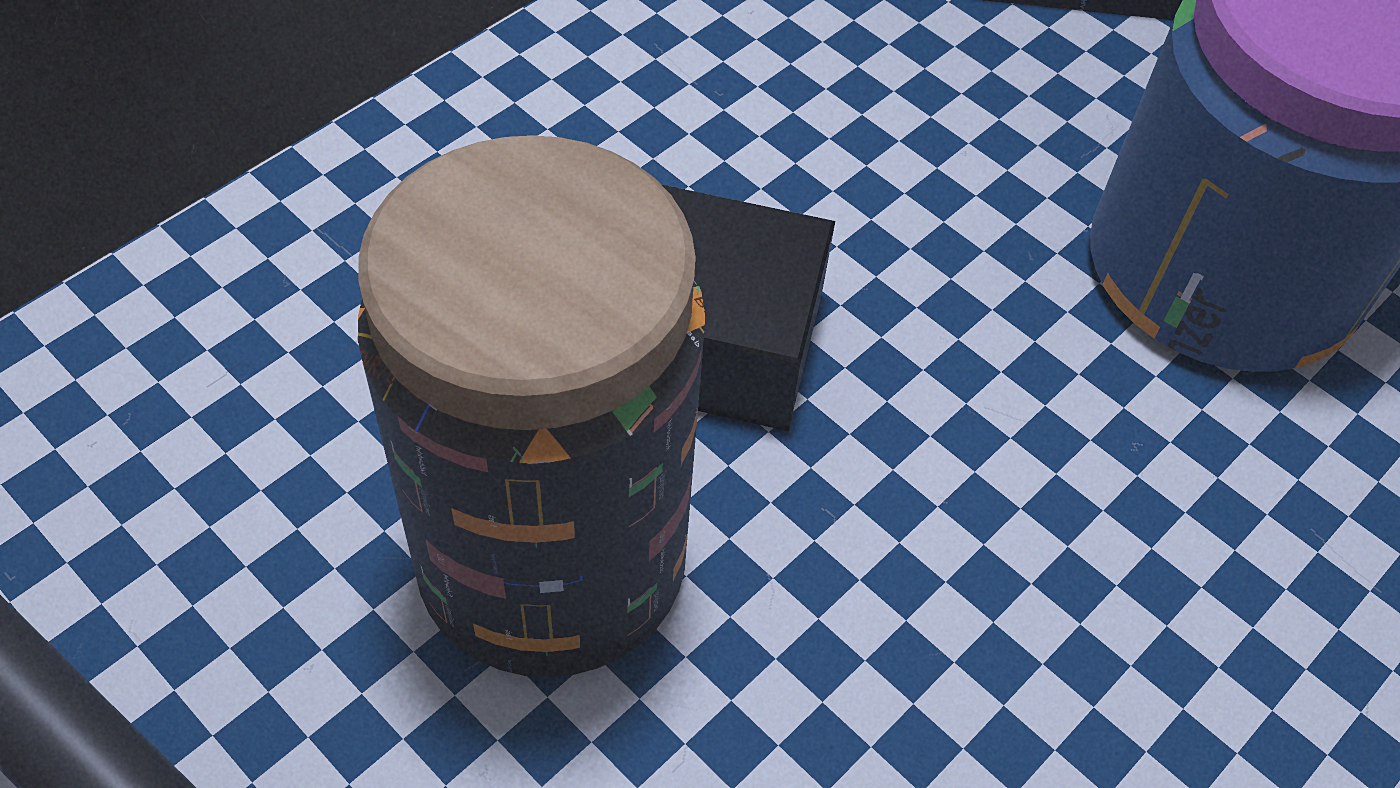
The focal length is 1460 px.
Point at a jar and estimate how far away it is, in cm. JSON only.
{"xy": [536, 395], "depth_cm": 25.4}
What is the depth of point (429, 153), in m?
0.449
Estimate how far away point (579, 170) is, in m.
0.282
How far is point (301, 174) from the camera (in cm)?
44.2
